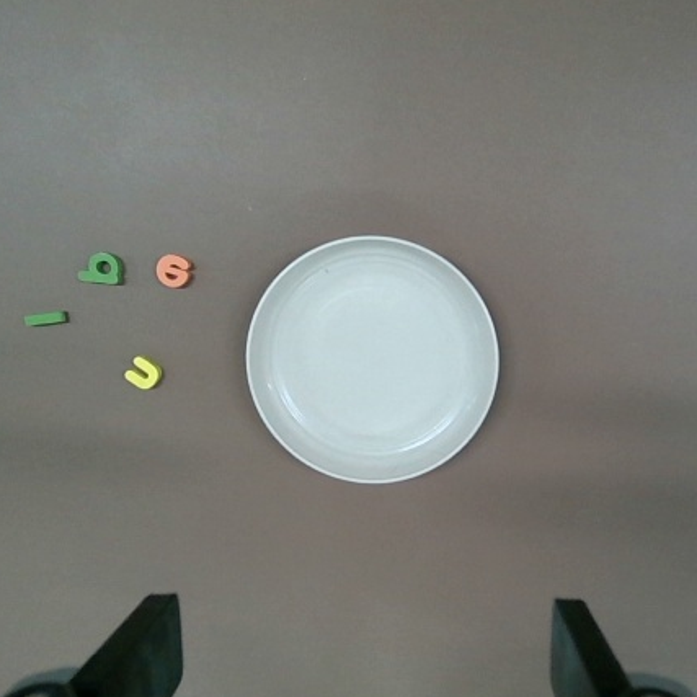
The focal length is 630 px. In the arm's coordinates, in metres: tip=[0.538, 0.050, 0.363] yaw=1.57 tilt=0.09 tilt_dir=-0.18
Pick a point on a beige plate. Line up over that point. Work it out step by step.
Beige plate: at (372, 359)
Where the gripper would land: (403, 366)
Error right in the image ≈ -0.025 m
Error up in the image ≈ 0.006 m
Image right, in the arm's axes = (cos(yaw), sin(yaw)) = (cos(1.57), sin(1.57)) = (0.001, 1.000)
Image up, in the arm's axes = (-sin(yaw), cos(yaw)) = (-1.000, 0.001)
Move = error right × image right + error up × image up = -0.025 × (0.001, 1.000) + 0.006 × (-1.000, 0.001) = (-0.006, -0.025) m
New position = tip + move = (0.538, 0.050) + (-0.006, -0.025) = (0.532, 0.025) m
Distance to move = √((-0.006)² + (-0.025)²) = 0.026 m
Lined up to begin with (within 0.02 m)? 0.026 ≥ 0.02, so no
